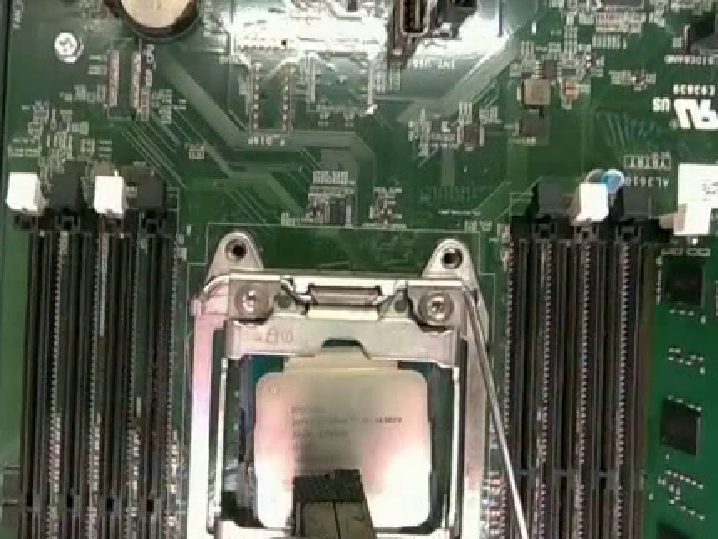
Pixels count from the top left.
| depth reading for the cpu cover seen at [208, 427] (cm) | 16.9 |
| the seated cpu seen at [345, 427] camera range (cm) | 16.7 |
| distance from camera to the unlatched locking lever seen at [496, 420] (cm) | 17.6 |
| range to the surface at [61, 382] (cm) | 16.5 |
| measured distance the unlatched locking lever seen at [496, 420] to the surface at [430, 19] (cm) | 10.5 |
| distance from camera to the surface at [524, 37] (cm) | 17.7 |
